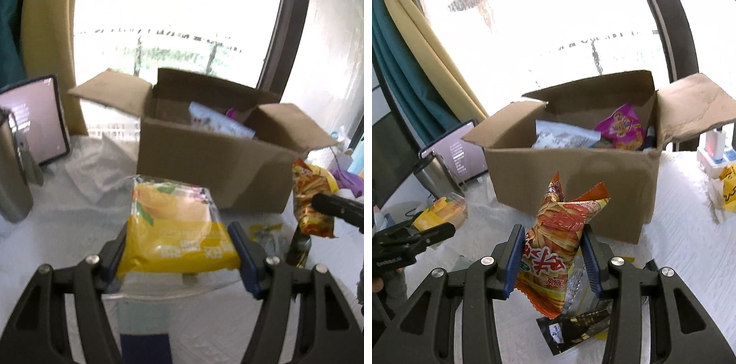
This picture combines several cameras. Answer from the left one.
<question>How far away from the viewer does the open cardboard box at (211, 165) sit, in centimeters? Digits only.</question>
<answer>22.7</answer>
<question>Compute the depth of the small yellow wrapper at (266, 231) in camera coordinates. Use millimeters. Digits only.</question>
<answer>250</answer>
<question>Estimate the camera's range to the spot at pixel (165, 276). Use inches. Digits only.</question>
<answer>3.1</answer>
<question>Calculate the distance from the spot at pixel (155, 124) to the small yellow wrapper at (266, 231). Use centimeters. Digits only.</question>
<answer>22.5</answer>
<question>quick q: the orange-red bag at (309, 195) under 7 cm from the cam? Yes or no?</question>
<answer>No</answer>
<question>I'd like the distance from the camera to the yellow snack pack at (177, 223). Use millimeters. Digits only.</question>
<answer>103</answer>
